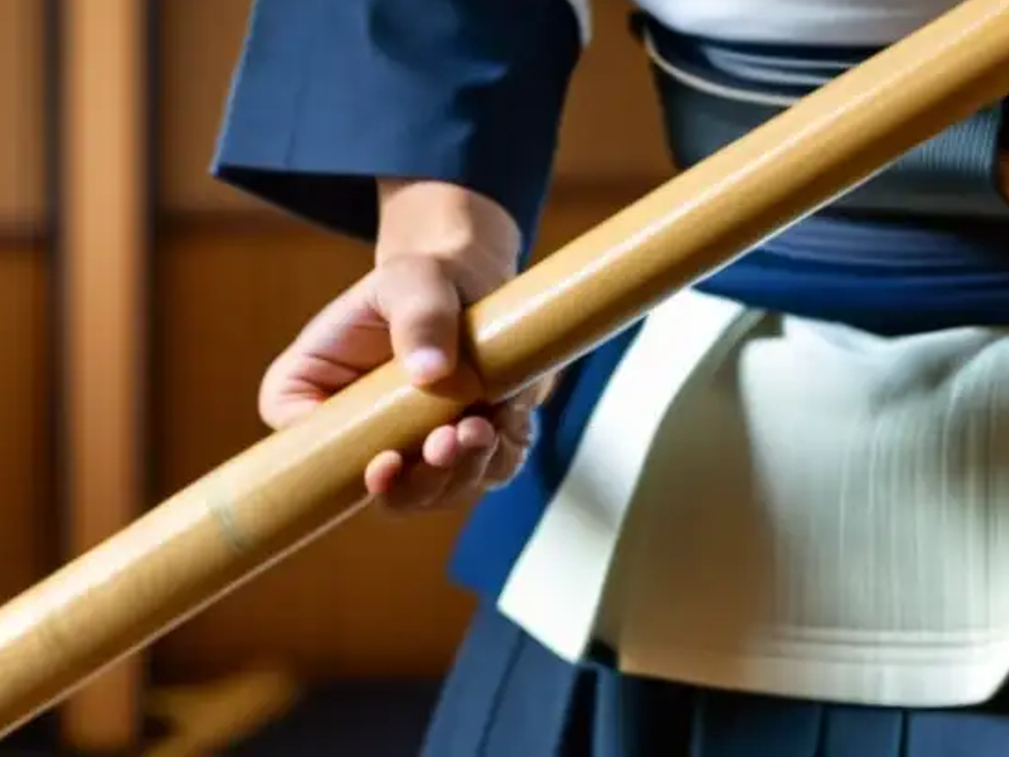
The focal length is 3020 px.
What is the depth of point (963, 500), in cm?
131.9
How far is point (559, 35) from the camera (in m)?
1.421
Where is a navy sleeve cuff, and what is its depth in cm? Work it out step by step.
Pixel: (394, 74)
Endpoints: (236, 81), (574, 63)
Size in the image = sqrt((574 - 236)^2 + (81 - 63)^2) = 338 px
True size ≈ 15.4 cm
Distance = focal length * true size / size in the image = 3020 * 15.4 / 338 = 137.6 cm
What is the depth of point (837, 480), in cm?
133.5
